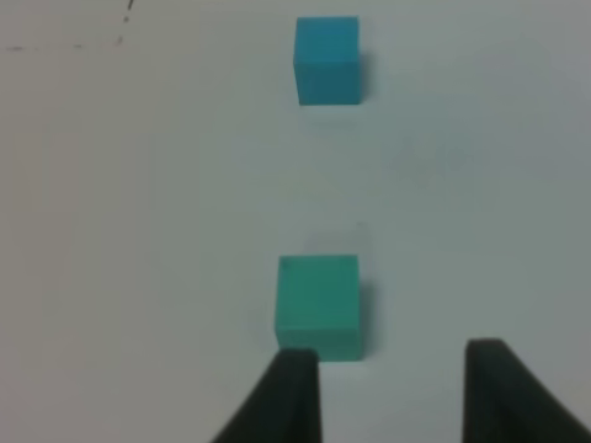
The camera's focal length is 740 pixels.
Question: Which is the closer one to the gripper tips, the blue cube at pixel [329, 60] or the teal-green cube at pixel [318, 307]?
Answer: teal-green cube

